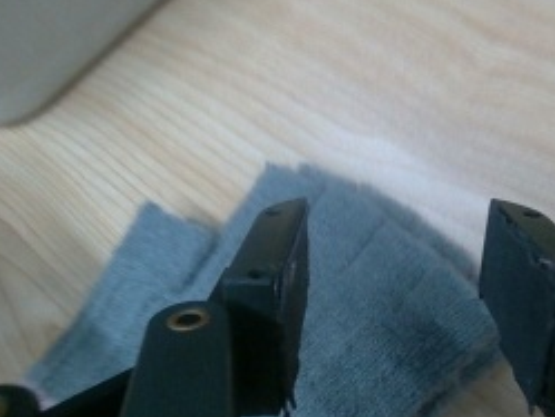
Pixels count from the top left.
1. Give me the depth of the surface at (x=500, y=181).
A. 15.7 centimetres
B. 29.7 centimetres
A
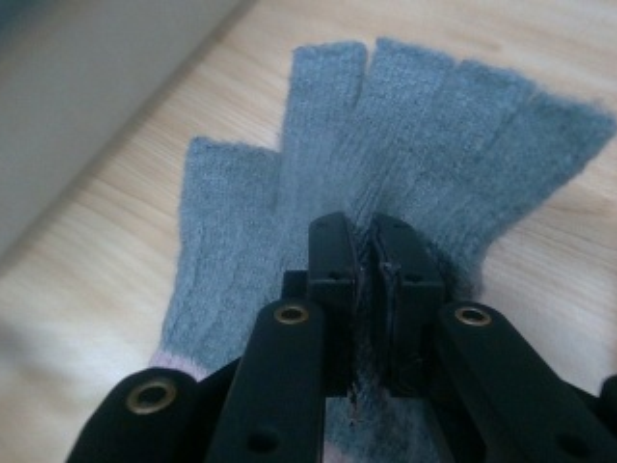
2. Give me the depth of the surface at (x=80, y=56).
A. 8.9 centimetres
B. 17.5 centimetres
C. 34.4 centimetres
B
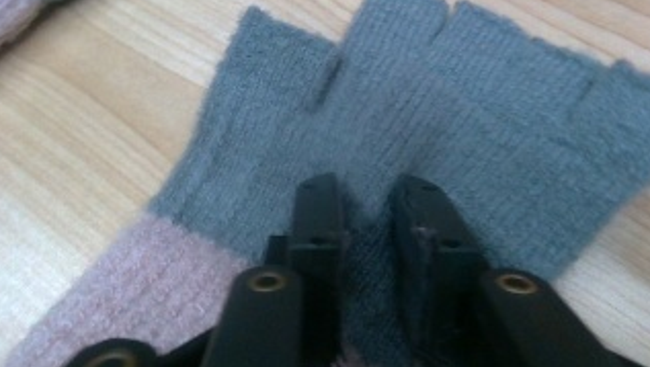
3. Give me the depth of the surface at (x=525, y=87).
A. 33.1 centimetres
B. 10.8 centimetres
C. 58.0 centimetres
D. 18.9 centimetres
B
